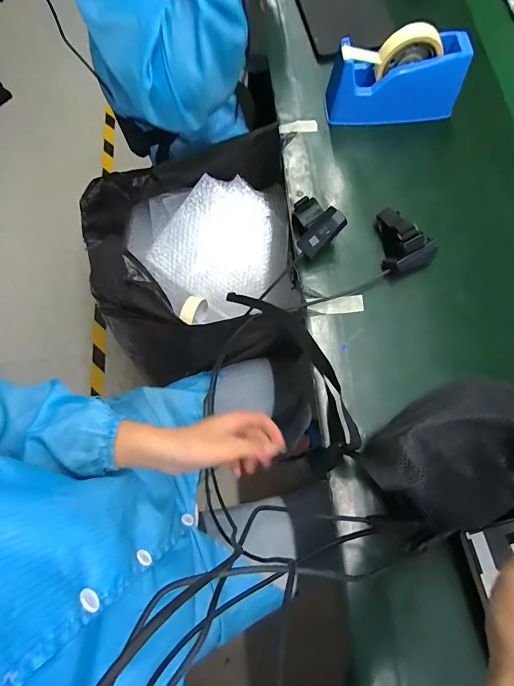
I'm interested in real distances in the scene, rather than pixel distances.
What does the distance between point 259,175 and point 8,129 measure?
1.53 meters

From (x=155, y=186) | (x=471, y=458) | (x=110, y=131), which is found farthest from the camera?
(x=110, y=131)

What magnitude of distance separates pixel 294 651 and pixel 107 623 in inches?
31.15

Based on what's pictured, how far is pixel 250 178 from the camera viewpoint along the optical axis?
716mm

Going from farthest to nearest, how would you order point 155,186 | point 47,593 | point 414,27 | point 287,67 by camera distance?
point 155,186
point 287,67
point 414,27
point 47,593

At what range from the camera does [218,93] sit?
1.619 feet

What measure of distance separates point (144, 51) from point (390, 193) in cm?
39.9

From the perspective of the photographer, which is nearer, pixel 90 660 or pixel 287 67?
pixel 90 660

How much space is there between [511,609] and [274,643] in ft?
3.01

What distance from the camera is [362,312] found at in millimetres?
491

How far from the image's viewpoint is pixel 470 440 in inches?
14.33

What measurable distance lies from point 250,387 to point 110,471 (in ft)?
0.96

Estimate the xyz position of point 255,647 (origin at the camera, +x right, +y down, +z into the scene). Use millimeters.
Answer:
(-3, 805, 933)

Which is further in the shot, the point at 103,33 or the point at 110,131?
the point at 110,131

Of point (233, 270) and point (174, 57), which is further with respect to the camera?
point (233, 270)

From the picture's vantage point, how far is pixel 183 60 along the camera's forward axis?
44.6 cm

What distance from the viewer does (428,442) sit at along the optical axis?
1.194 feet

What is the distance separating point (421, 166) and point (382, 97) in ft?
0.41

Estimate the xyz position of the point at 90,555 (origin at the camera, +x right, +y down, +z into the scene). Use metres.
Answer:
(-0.145, 0.185, 0.307)

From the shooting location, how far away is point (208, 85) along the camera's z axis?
1.571ft

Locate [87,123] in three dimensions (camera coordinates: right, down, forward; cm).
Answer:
(-74.8, -96.9, 155.8)

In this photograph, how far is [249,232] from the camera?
0.63 metres

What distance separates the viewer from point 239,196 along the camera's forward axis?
62.5 centimetres
